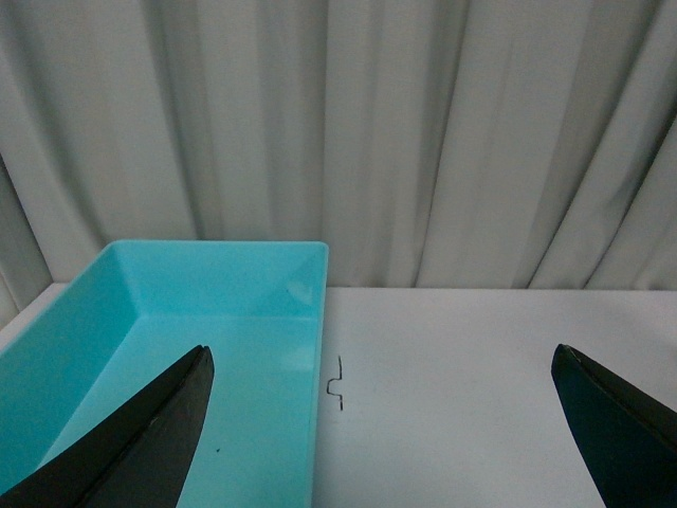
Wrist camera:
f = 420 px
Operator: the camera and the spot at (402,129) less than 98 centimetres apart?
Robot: yes
